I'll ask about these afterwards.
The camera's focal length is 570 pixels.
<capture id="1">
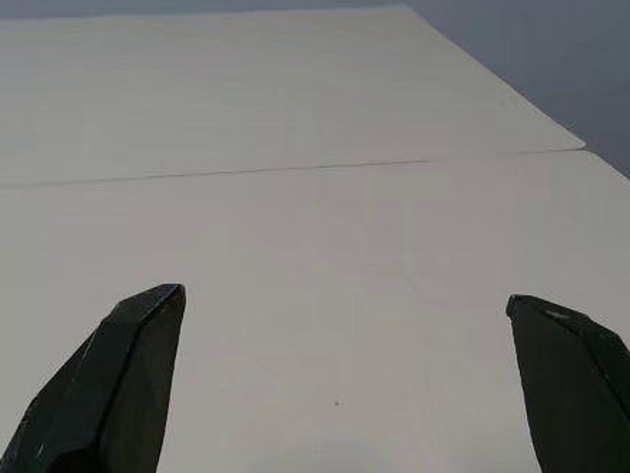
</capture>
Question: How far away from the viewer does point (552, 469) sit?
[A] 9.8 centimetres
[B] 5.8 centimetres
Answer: [A]

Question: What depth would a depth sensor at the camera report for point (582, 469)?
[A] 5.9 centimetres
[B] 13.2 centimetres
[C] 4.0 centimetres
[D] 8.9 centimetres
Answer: [D]

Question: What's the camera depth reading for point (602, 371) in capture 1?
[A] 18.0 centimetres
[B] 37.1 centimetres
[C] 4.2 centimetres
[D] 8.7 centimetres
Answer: [D]

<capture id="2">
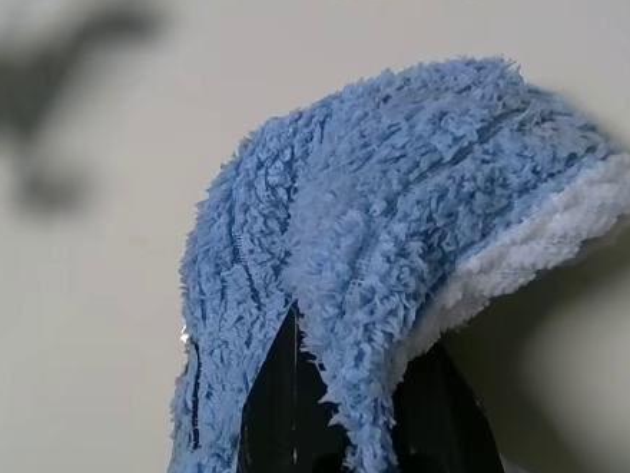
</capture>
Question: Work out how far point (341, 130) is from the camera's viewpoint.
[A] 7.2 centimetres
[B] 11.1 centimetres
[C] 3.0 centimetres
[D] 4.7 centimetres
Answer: [B]

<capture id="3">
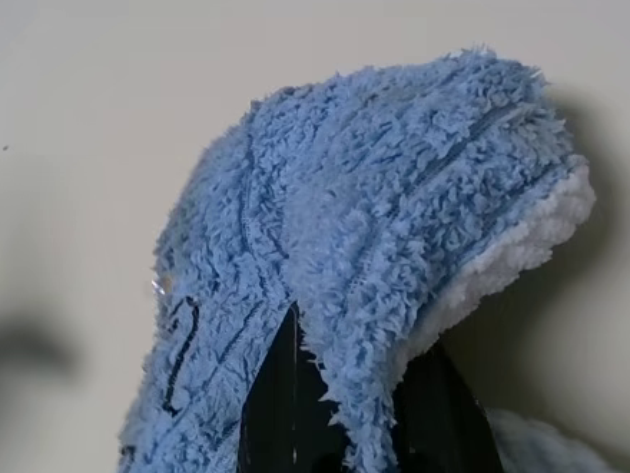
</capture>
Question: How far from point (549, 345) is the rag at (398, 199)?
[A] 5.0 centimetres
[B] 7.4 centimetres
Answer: [A]

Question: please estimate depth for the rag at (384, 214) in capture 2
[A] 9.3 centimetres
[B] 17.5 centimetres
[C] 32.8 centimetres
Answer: [A]

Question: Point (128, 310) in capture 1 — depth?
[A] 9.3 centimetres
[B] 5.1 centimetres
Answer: [A]

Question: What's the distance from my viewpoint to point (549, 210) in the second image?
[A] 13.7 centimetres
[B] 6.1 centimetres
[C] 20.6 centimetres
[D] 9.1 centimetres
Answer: [D]

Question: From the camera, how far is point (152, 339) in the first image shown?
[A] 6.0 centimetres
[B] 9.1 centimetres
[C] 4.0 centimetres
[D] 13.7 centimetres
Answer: [B]

